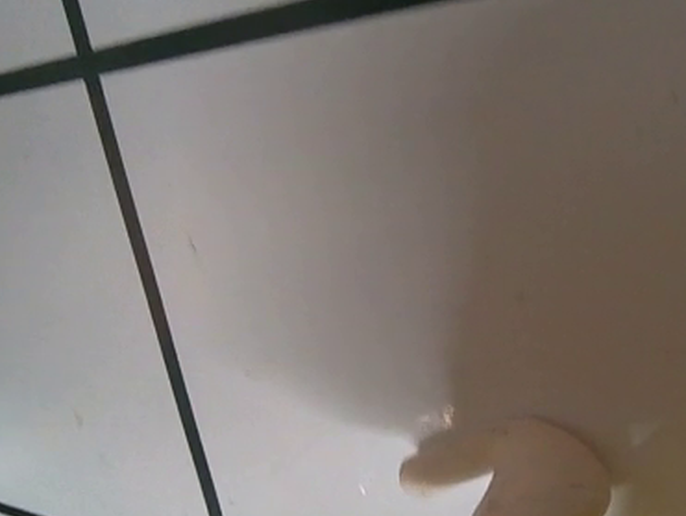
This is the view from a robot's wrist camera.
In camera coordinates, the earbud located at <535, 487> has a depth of 87 millimeters.
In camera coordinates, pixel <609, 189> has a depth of 78 millimeters.
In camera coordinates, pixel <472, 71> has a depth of 84 millimeters.
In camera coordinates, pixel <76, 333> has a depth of 148 millimeters.
